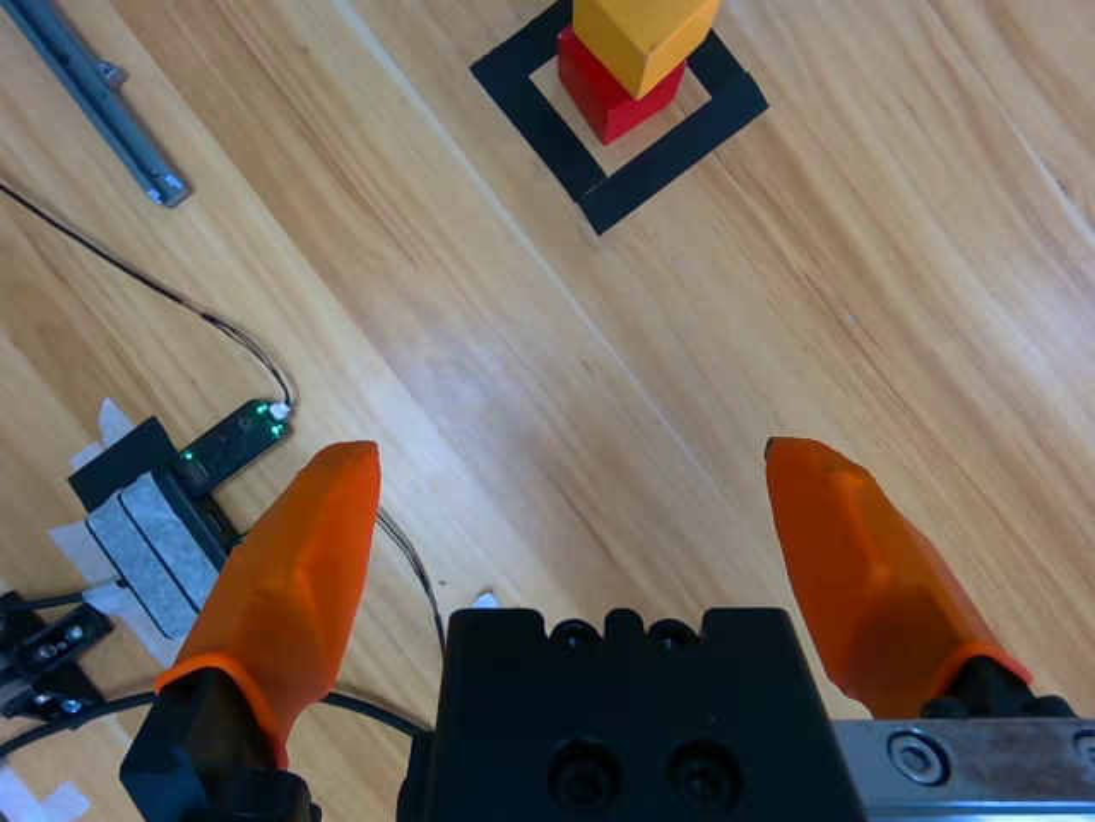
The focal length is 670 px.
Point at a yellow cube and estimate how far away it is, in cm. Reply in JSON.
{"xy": [642, 38], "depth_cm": 24.1}
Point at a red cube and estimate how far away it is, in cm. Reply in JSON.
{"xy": [608, 95], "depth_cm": 28.1}
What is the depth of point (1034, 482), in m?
0.328
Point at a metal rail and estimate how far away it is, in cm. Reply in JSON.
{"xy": [103, 101], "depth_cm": 30.9}
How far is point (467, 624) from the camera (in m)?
0.083
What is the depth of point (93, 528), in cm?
31.6
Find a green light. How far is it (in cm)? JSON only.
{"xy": [224, 442], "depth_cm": 31.9}
